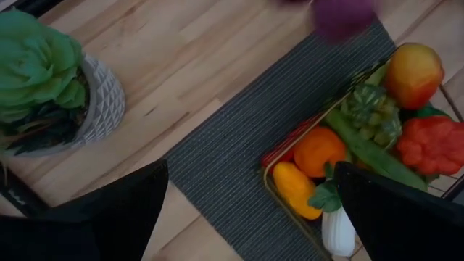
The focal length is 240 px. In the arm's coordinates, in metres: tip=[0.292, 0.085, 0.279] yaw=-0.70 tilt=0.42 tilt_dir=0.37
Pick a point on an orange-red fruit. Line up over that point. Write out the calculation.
Orange-red fruit: at (415, 75)
Going straight down, the gripper lands at: (204, 147)
Offset right in the picture: about 0.231 m
Offset up in the picture: about 0.089 m
Picture right, in the arm's axes = (cos(yaw), sin(yaw)) = (cos(-0.70), sin(-0.70)) = (0.765, -0.644)
Picture up, in the arm's axes = (-sin(yaw), cos(yaw)) = (0.644, 0.765)
Move = offset right * picture right + offset up * picture up = 0.231 * (0.765, -0.644) + 0.089 * (0.644, 0.765) = (0.234, -0.081) m
Goal = tip + move = (0.292, 0.085) + (0.234, -0.081) = (0.526, 0.004) m
Distance to move = sqrt(0.234^2 + (-0.081)^2) = 0.248 m
Lined up to begin with (within 0.02 m)? 0.248 >= 0.02, so no
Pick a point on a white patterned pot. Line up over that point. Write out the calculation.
White patterned pot: at (106, 102)
Going straight down, the gripper lands at: (204, 147)
Offset right in the picture: about -0.122 m
Offset up in the picture: about 0.058 m
Picture right, in the arm's axes = (cos(yaw), sin(yaw)) = (cos(-0.70), sin(-0.70)) = (0.765, -0.644)
Picture up, in the arm's axes = (-sin(yaw), cos(yaw)) = (0.644, 0.765)
Move = offset right * picture right + offset up * picture up = -0.122 * (0.765, -0.644) + 0.058 * (0.644, 0.765) = (-0.056, 0.123) m
Goal = tip + move = (0.292, 0.085) + (-0.056, 0.123) = (0.236, 0.208) m
Distance to move = sqrt((-0.056)^2 + 0.123^2) = 0.135 m
Lined up to begin with (within 0.02 m)? 0.135 >= 0.02, so no
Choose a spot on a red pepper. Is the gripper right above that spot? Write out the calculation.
Red pepper: at (431, 142)
Going straight down, the gripper lands at: (204, 147)
Offset right in the picture: about 0.261 m
Offset up in the picture: about 0.011 m
Picture right, in the arm's axes = (cos(yaw), sin(yaw)) = (cos(-0.70), sin(-0.70)) = (0.765, -0.644)
Picture up, in the arm's axes = (-sin(yaw), cos(yaw)) = (0.644, 0.765)
Move = offset right * picture right + offset up * picture up = 0.261 * (0.765, -0.644) + 0.011 * (0.644, 0.765) = (0.207, -0.160) m
Goal = tip + move = (0.292, 0.085) + (0.207, -0.160) = (0.499, -0.075) m
Distance to move = sqrt(0.207^2 + (-0.160)^2) = 0.262 m
Lined up (within 0.02 m)? 0.262 >= 0.02, so no
